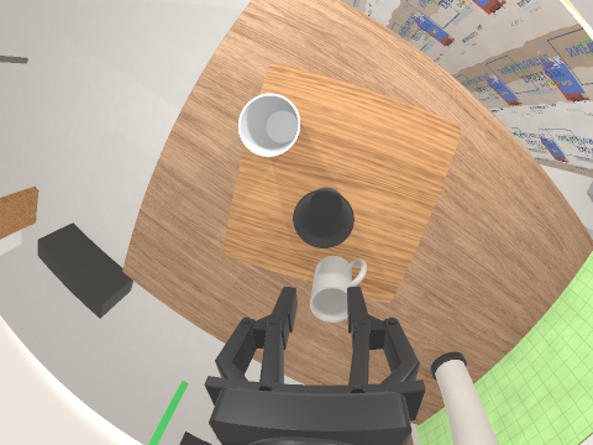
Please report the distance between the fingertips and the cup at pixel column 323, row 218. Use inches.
12.1 inches.
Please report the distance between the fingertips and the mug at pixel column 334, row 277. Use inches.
9.9 inches.
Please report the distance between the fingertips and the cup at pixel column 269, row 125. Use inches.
13.5 inches.
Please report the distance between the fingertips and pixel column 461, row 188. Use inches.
15.2 inches.
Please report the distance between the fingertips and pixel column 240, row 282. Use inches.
15.7 inches.
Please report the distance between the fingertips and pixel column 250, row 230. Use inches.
13.7 inches.
